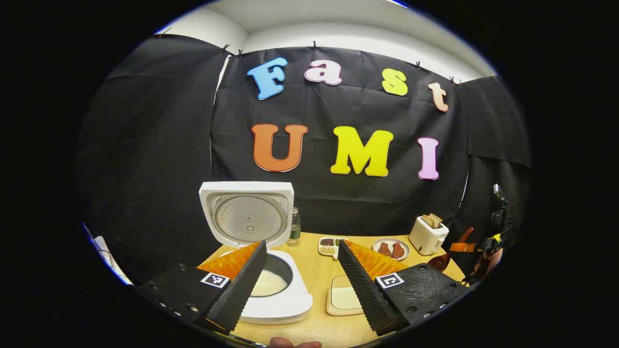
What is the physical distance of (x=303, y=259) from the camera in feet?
1.734

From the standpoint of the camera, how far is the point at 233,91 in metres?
0.742

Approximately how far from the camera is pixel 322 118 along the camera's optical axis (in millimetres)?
778

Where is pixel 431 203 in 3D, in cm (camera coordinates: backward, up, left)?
(-71.6, -20.0, -75.9)

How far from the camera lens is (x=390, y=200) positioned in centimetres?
80.0

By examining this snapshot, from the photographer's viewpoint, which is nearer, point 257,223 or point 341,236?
point 257,223

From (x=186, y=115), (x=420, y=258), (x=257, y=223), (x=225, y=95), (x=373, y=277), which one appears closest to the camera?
(x=373, y=277)

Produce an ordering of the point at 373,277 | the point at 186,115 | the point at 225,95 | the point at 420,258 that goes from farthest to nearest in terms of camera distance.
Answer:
1. the point at 225,95
2. the point at 186,115
3. the point at 420,258
4. the point at 373,277

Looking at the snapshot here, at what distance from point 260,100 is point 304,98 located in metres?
0.258

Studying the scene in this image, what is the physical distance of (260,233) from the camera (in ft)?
1.285

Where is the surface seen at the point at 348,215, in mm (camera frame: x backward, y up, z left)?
(-824, -260, -226)

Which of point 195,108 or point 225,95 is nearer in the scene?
point 195,108

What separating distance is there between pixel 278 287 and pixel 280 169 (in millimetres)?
655

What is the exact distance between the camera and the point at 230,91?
740 mm

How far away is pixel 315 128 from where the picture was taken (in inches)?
31.18

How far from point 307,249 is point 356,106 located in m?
0.843

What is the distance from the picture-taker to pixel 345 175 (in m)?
0.802

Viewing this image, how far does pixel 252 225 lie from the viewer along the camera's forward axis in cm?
37.3

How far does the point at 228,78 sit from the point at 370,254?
1160 millimetres

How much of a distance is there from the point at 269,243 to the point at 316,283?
22.5 centimetres

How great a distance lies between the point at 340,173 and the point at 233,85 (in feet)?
2.987

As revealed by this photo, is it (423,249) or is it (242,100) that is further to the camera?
(242,100)

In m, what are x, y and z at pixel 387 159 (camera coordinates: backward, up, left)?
(-0.772, 0.101, -0.432)
